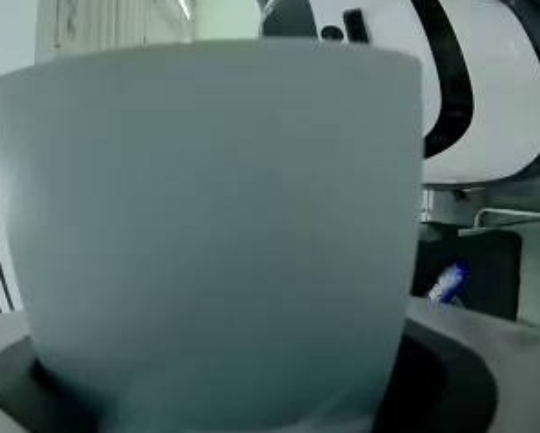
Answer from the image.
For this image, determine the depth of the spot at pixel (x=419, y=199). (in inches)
About 2.1 inches from the camera.
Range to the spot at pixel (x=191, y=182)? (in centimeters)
I'd estimate 4.3 centimeters.
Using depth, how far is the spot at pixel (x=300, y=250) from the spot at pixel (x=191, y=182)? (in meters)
About 0.023 meters, straight-line.
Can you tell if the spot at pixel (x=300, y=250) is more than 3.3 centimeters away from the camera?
yes
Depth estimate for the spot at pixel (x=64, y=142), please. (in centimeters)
Estimated at 3.8 centimeters.
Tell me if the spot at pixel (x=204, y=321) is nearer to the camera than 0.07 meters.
yes
